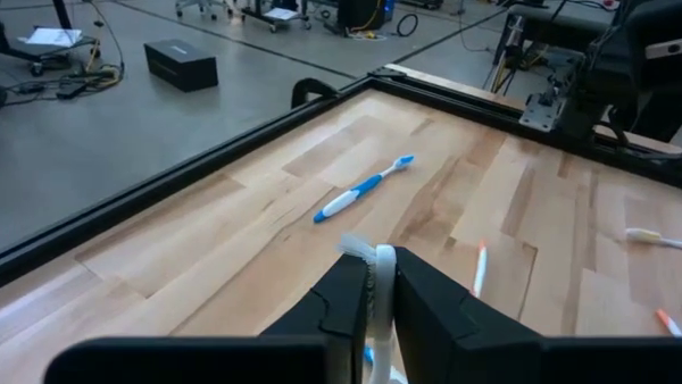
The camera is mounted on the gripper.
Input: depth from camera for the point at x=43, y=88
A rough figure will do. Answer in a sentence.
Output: Along the camera's viewing axis, the point at x=43, y=88 is 236 centimetres out.
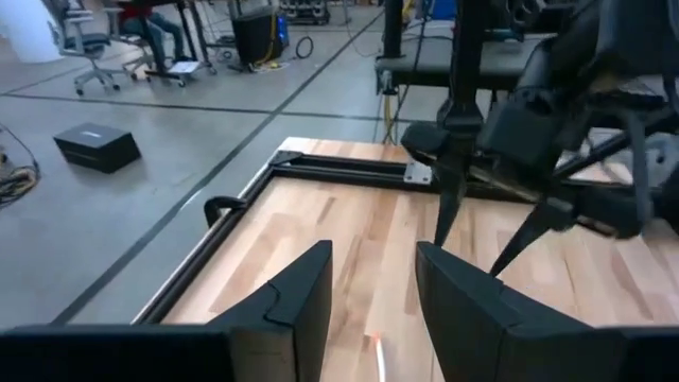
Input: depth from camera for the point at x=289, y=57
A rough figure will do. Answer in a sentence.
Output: Along the camera's viewing axis, the point at x=289, y=57 is 461 centimetres out.
